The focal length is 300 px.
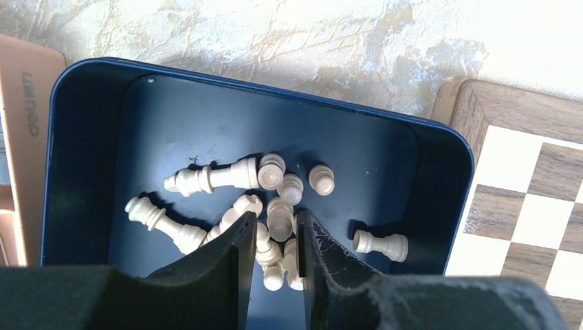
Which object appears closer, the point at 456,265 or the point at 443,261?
the point at 443,261

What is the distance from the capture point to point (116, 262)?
7.46 inches

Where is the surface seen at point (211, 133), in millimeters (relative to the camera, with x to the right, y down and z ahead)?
(-51, -21, 178)

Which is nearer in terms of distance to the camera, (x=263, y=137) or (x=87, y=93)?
(x=87, y=93)

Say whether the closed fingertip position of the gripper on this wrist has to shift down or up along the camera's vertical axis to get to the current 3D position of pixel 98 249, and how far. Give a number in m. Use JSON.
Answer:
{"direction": "down", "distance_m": 0.024}

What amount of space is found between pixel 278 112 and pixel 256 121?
0.048ft

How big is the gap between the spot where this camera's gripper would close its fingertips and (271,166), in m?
0.027

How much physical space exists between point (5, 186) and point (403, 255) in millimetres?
220

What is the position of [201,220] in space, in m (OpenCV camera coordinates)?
(-0.060, 0.033, 0.187)

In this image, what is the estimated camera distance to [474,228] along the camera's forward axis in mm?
171

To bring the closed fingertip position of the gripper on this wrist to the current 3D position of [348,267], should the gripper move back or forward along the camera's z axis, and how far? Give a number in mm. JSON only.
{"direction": "back", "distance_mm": 69}

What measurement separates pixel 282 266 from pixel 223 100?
0.344ft

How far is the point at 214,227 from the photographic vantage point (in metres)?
0.181

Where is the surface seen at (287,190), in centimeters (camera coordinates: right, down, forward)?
(-0.5, 1.2, 16.0)

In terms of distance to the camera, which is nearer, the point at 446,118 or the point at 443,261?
the point at 443,261

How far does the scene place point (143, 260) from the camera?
19.0 centimetres

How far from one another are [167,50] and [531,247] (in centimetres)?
24.5

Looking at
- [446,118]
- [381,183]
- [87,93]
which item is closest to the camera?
[87,93]

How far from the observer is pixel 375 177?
7.33 inches

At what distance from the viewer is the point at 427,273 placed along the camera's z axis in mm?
151

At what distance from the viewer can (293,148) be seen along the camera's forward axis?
0.182 metres

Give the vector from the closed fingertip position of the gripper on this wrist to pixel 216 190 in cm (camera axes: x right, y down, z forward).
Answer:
(-4.2, -1.1, 3.6)

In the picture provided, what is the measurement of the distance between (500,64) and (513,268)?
12.4cm

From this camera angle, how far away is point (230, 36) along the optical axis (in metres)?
0.171

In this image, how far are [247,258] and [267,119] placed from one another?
9.3 centimetres

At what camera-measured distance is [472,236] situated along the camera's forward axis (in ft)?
0.563

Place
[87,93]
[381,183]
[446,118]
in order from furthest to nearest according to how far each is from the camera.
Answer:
[381,183], [446,118], [87,93]
